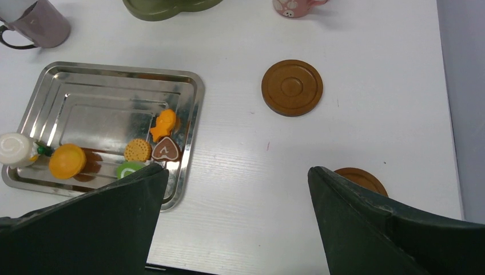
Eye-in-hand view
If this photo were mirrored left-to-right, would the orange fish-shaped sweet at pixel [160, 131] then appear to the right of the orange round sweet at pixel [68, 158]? no
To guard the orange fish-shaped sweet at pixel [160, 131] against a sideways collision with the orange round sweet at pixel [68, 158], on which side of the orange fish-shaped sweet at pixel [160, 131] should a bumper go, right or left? left
